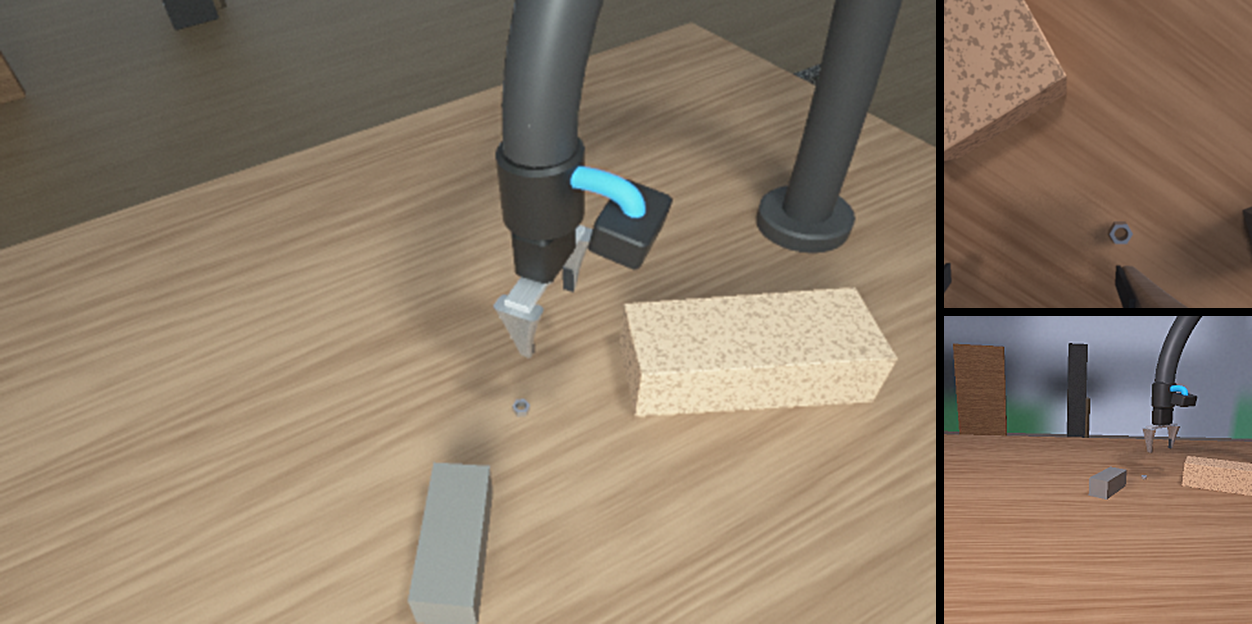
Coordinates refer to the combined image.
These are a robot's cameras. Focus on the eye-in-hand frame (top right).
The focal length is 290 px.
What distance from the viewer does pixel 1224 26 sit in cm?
18.6

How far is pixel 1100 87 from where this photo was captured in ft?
0.591

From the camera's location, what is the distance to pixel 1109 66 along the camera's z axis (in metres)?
0.180

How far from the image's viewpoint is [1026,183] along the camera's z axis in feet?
0.588

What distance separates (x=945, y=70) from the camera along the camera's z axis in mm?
117

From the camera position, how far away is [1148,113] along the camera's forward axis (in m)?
0.185

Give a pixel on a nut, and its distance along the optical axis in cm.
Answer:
(1120, 239), 18.5 cm
